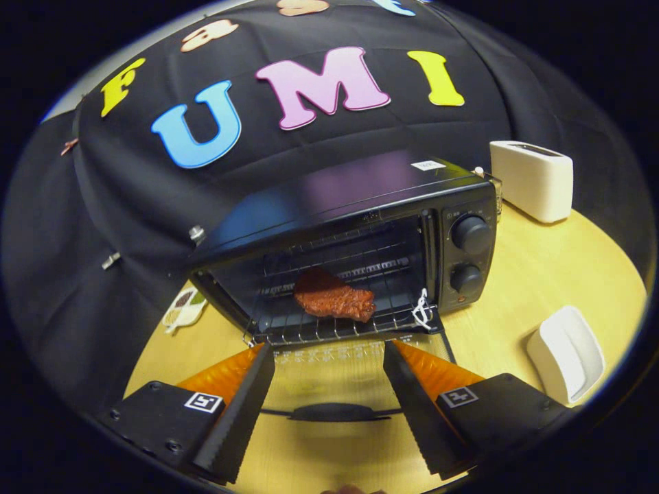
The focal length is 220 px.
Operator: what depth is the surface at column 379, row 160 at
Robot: 0.298 meters
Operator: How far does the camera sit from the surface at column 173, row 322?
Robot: 0.402 meters
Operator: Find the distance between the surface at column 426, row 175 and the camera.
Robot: 0.193 meters
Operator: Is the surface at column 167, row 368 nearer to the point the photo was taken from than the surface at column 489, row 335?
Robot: No
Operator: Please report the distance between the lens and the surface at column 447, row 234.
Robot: 0.174 meters
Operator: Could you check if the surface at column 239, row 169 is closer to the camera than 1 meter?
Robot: Yes
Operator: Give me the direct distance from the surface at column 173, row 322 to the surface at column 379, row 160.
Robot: 0.563 meters
